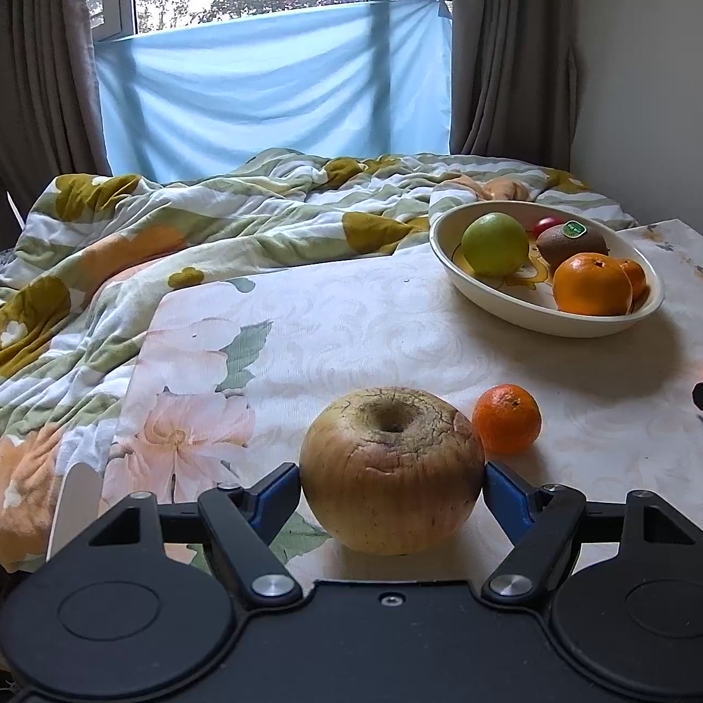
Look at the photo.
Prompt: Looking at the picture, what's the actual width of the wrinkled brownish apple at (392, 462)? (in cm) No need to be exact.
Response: roughly 6 centimeters

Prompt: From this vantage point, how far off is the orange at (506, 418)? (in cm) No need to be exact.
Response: roughly 19 centimeters

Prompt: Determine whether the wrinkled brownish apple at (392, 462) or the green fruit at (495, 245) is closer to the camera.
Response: the wrinkled brownish apple

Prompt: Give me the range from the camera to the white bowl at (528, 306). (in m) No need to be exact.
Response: roughly 0.23 meters

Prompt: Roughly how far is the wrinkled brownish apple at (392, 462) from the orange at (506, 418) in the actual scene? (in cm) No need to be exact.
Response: roughly 8 centimeters

